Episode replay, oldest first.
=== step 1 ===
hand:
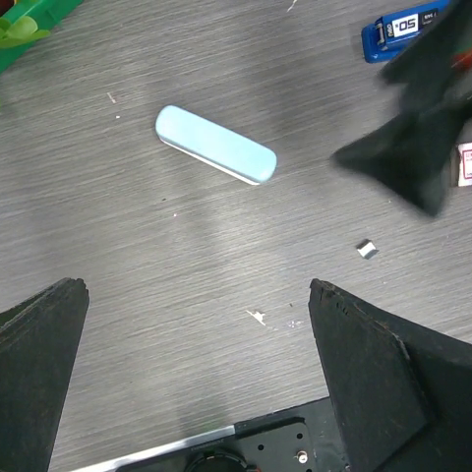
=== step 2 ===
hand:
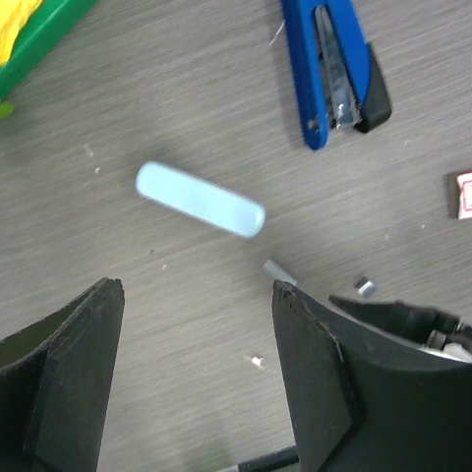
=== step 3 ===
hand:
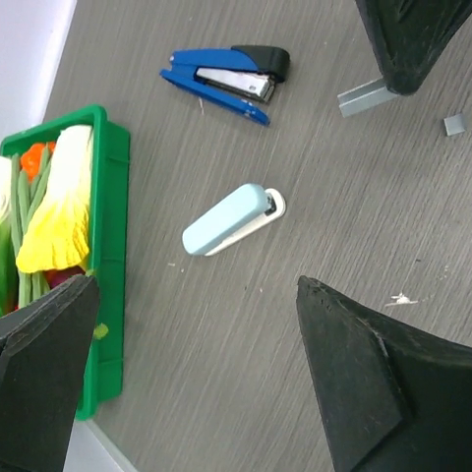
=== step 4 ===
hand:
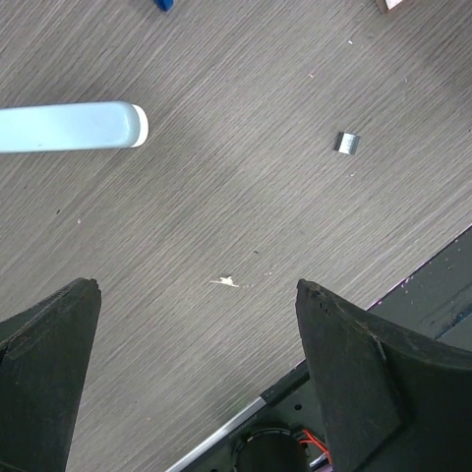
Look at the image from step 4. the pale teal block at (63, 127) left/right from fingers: Left 8 cm.
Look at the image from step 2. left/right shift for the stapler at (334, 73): Right 11 cm.
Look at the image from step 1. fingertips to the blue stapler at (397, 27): 30 cm.
